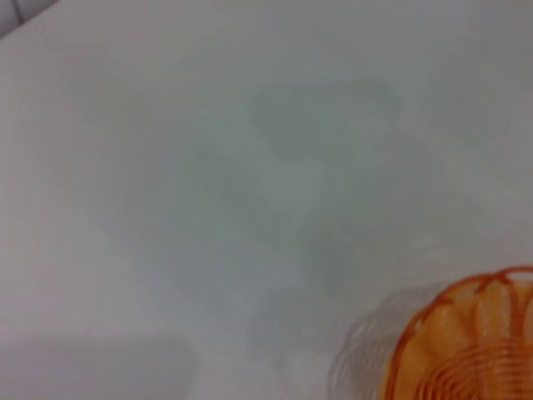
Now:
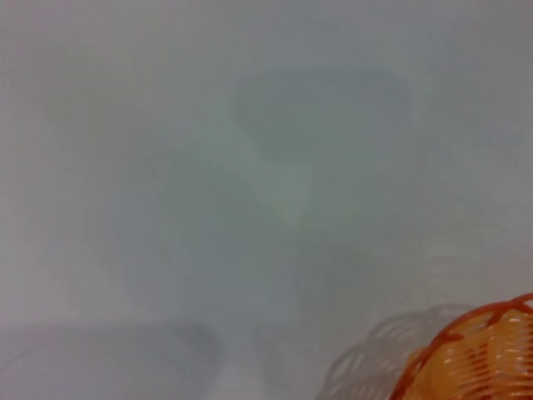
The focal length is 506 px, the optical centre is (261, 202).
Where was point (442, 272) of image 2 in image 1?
[441, 255]
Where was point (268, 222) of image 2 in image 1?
[297, 215]
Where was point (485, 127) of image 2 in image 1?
[478, 136]
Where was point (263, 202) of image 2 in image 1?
[292, 198]
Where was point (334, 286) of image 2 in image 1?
[351, 266]
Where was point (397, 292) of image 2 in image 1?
[403, 271]
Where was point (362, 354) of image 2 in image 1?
[375, 320]
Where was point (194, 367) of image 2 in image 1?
[240, 327]
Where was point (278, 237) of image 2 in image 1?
[305, 226]
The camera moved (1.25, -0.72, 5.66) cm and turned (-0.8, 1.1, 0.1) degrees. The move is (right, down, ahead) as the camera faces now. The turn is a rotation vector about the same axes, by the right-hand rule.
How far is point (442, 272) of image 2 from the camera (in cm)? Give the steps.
Match in image 1: (441, 255)
Lens distortion: small
Corrected for the turn = (441, 255) rotated by (0.8, -1.1, -0.1) degrees = (430, 247)
Shift in y = 247 - 272 = -25 px
Pixels from centre = 247 - 202 = 45 px
Depth = (focal length × move down - pixels from centre × move ahead) / shift = (506 × (-0.72) - 45 × 5.66) / (-25) = (-364.32 - 254.7) / (-25) = -619.02 / (-25) = 24.8 cm
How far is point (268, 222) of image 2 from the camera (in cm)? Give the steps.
Match in image 1: (297, 215)
Lens distortion: small
Corrected for the turn = (297, 215) rotated by (0.8, -1.1, -0.1) degrees = (287, 208)
Shift in x = 287 - 268 = 19 px
Pixels from centre = 287 - 261 = 26 px
Depth = (focal length × move right - pixels from centre × move ahead) / shift = (506 × 1.25 - 26 × 5.66) / 19 = (632.5 - 147.16) / 19 = 485.34 / 19 = 25.5 cm
